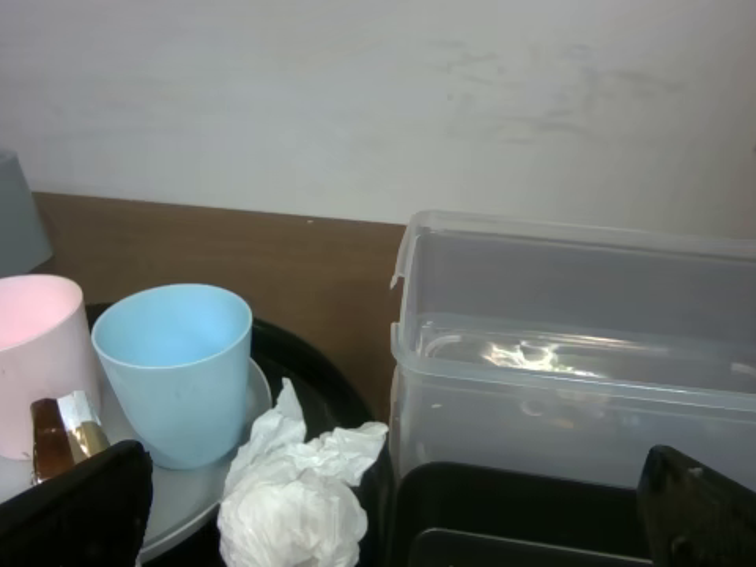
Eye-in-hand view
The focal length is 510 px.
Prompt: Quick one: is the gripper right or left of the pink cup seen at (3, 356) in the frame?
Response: right

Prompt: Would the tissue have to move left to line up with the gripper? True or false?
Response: false

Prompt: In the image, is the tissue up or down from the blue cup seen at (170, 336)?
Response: down

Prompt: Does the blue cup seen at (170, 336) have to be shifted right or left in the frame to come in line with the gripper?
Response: right

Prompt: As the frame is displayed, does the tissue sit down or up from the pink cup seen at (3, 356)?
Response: down

